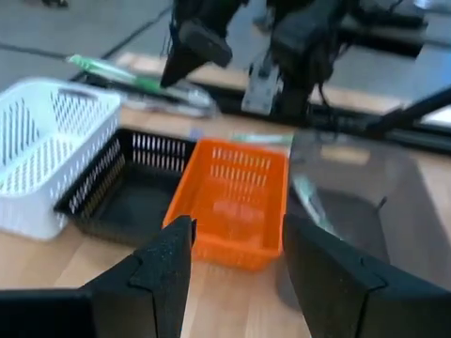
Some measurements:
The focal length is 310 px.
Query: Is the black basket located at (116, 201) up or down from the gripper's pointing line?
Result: It's down.
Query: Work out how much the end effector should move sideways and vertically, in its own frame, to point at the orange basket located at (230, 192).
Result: Shift 1.9cm to the right and 10.4cm down.
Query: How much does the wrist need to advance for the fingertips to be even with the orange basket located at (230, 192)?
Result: 26.4cm from the fingertips.
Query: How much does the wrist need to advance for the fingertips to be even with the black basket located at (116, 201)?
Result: 24.3cm from the fingertips.
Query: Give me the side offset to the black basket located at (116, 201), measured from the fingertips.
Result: Probably 12.3cm to the left.
